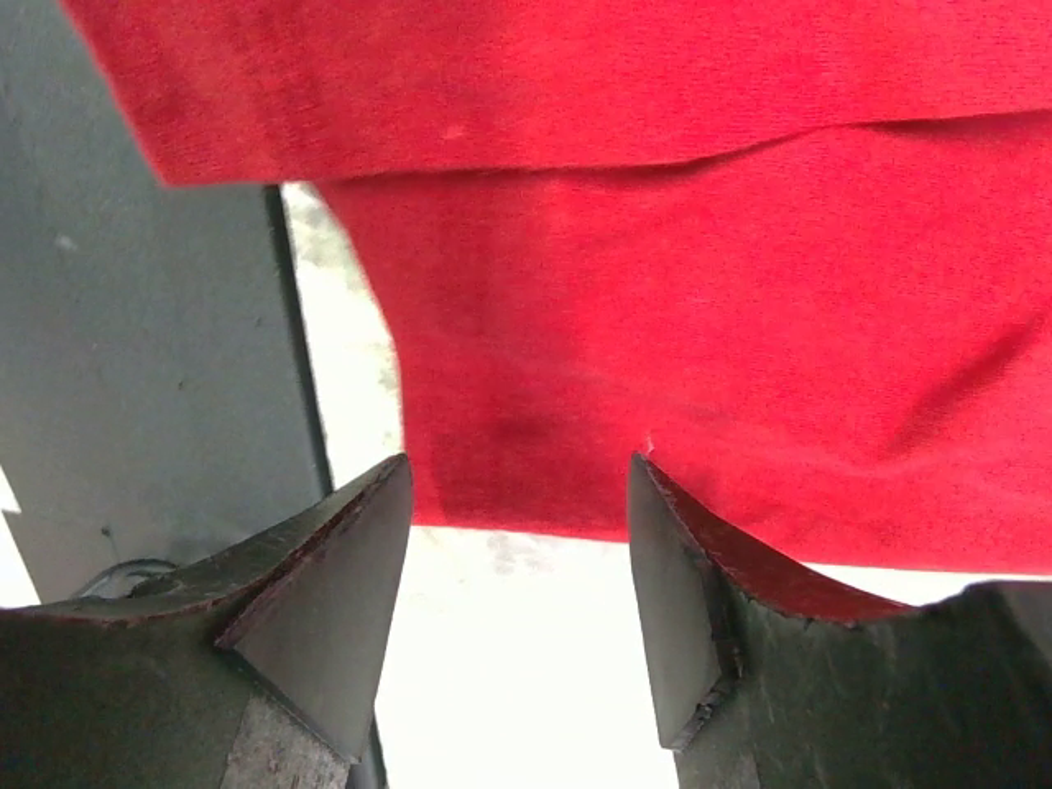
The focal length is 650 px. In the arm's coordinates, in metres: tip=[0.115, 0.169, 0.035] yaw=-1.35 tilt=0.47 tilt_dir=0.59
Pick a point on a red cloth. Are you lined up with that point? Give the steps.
Red cloth: pixel (641, 222)
Spot straight below the gripper: (535, 426)
Offset right in the picture ≈ 0.024 m
Offset up in the picture ≈ 0.053 m
Picture right, in the arm's axes = (cos(yaw), sin(yaw)) = (cos(-1.35), sin(-1.35)) = (0.219, -0.976)
Picture up, in the arm's axes = (-sin(yaw), cos(yaw)) = (0.976, 0.219)
Move = offset right * picture right + offset up * picture up = 0.024 * (0.219, -0.976) + 0.053 * (0.976, 0.219) = (0.057, -0.012) m
Target = tip + move = (0.115, 0.169) + (0.057, -0.012) = (0.172, 0.157) m
Length of the move = sqrt(0.057^2 + (-0.012)^2) = 0.058 m
Lined up (within 0.02 m)? 0.058 >= 0.02, so no
